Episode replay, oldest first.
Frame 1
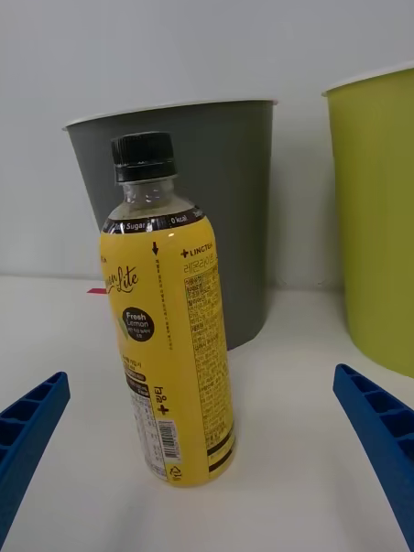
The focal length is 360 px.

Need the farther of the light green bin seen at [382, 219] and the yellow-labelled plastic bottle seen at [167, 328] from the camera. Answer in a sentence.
That's the light green bin.
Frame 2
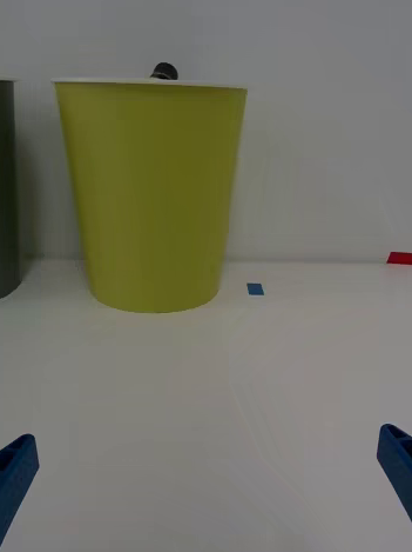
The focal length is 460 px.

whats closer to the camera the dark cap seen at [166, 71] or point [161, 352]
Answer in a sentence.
It looks like point [161, 352] is nearer.
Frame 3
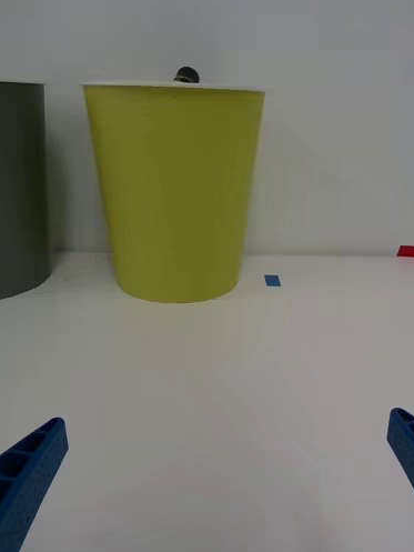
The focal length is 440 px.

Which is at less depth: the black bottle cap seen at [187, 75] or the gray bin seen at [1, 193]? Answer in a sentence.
It's the gray bin.
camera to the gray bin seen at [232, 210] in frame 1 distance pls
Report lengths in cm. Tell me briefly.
31.1 centimetres.
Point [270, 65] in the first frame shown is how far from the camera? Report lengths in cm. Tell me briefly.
39.5 centimetres from the camera.
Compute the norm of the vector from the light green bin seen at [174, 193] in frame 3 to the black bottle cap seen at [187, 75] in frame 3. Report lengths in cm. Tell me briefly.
approx 19.5 centimetres
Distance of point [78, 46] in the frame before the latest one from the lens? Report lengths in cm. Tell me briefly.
Maybe 56.4 centimetres.
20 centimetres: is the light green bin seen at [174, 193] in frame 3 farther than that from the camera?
yes
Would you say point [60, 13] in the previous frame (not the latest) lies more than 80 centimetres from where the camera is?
no
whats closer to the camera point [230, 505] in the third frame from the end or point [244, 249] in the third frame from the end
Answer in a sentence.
Point [230, 505] in the third frame from the end is the nearer one.
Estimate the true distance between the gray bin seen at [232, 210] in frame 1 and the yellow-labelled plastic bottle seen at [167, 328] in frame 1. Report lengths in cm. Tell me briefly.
About 16.1 centimetres.
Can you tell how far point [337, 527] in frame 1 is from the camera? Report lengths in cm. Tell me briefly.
Roughly 19.1 centimetres.
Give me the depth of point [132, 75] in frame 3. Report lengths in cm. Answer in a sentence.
The camera is 57.8 centimetres from point [132, 75] in frame 3.
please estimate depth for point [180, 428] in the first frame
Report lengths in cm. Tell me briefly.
Roughly 20.1 centimetres from the viewpoint.
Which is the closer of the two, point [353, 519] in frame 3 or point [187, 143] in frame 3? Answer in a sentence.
Point [353, 519] in frame 3 is closest.
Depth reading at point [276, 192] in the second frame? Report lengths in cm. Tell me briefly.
Approximately 65.1 centimetres.
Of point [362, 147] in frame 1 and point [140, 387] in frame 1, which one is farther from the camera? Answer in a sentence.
The farther one is point [362, 147] in frame 1.
